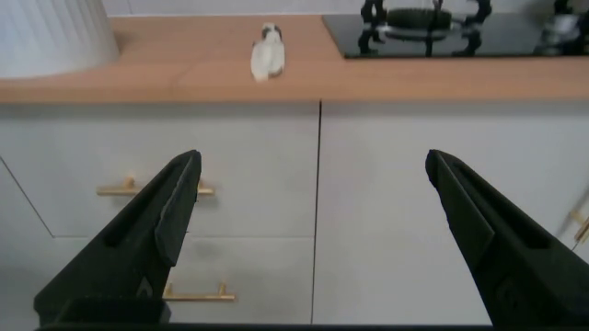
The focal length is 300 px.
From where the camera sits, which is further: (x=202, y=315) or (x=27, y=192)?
(x=202, y=315)

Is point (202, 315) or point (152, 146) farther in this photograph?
point (202, 315)

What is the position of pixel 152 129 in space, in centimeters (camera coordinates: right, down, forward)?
(-15.4, -3.9, 32.7)

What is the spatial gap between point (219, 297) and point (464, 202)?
515mm

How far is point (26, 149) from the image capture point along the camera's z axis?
337mm

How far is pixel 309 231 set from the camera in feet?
1.45

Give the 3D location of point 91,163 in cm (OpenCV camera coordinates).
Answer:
(-23.8, -0.2, 35.2)

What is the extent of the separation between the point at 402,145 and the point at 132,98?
297 mm

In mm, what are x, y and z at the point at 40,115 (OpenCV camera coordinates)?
(-265, -52, 313)

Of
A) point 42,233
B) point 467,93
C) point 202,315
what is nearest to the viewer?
point 467,93

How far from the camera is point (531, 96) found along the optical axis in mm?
319

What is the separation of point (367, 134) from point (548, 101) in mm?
197

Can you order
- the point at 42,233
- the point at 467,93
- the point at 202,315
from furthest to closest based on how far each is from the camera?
the point at 202,315 → the point at 42,233 → the point at 467,93

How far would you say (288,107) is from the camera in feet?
1.04

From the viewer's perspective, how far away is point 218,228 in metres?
0.43

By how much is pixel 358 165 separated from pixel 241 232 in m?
0.20

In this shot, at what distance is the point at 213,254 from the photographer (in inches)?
18.43

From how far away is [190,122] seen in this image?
12.78 inches

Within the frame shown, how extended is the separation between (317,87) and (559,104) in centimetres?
27.0

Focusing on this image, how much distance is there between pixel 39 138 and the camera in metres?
0.33

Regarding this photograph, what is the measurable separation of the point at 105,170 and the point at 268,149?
199 millimetres

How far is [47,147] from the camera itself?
337 mm

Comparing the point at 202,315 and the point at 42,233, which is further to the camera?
the point at 202,315
